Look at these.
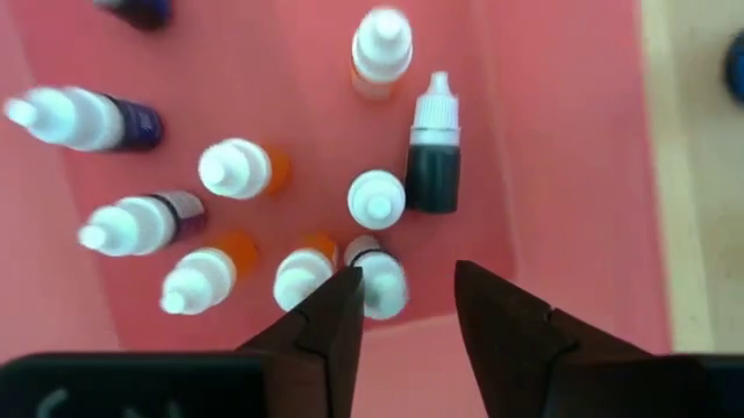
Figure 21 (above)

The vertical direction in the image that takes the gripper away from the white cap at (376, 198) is down.
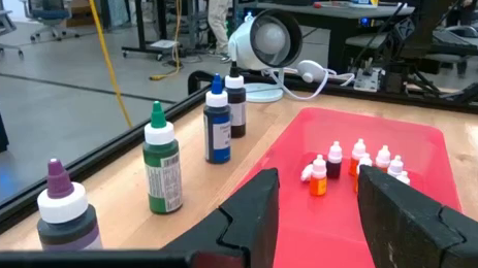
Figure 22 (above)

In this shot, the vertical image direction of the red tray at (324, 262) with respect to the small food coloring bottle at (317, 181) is down.
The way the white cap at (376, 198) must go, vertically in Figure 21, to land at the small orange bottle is down.
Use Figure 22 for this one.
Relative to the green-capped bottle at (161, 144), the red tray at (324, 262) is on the right in the image.
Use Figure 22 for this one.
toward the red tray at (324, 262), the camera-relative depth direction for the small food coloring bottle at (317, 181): closer
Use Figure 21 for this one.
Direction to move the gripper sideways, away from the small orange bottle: right.
